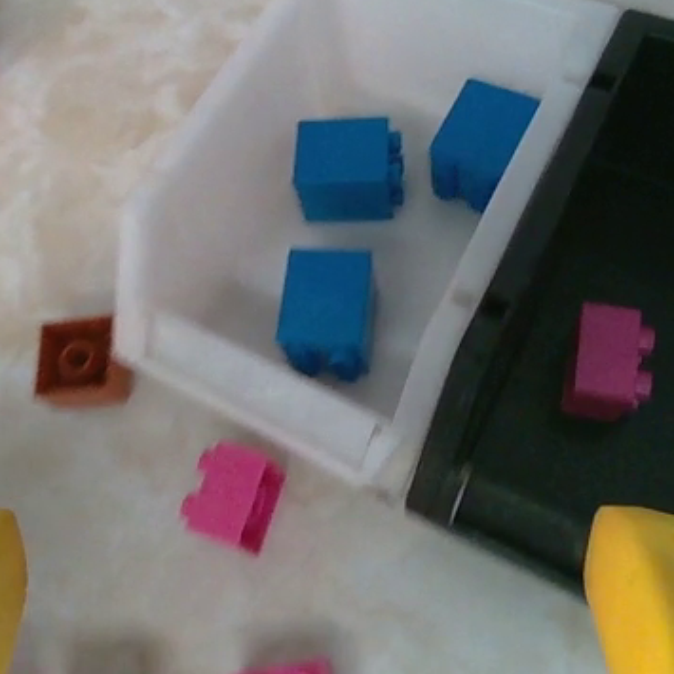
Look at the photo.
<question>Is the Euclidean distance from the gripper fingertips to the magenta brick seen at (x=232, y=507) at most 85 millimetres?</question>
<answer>No.</answer>
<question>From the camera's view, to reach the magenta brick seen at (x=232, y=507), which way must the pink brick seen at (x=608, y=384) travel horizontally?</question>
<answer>left</answer>
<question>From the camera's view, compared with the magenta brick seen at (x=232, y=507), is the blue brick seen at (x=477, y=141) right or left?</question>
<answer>right</answer>
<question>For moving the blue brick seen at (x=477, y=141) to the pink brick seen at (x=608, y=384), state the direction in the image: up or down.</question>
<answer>down</answer>
